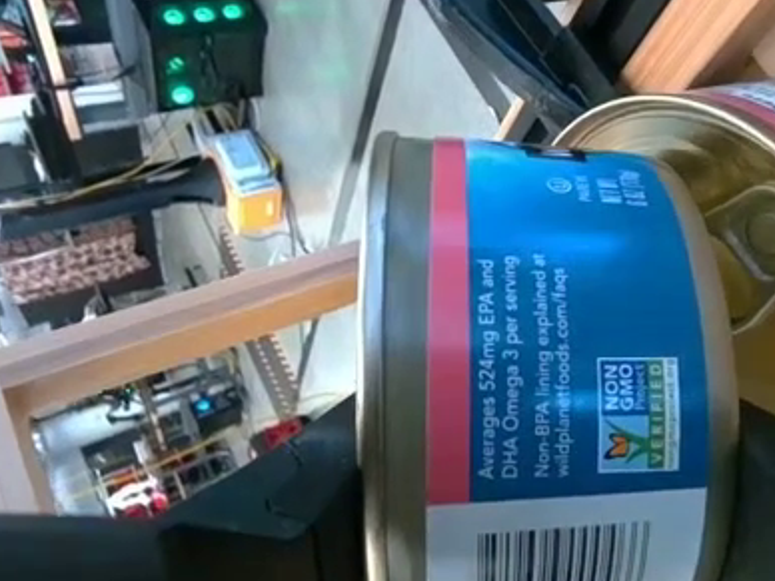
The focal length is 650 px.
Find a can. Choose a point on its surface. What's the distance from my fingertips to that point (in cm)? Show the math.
Where the fingertips would meet: at (530, 404), depth ≈ 11.0 cm
Can: at (538, 386), depth ≈ 7.4 cm
Ahead = object depth − fingertip depth = 7.4 − 11.0 = -3.6 cm
Right of the fingertips ≈ -0.2 cm
Down from the fingertips ≈ -0.8 cm
Distance = √(ahead² + right² + down²) = √((-3.6)² + (-0.2)² + (-0.8)²) = 3.7 cm
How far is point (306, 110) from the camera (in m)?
2.68
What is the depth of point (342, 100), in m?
2.36
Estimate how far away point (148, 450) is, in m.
4.46
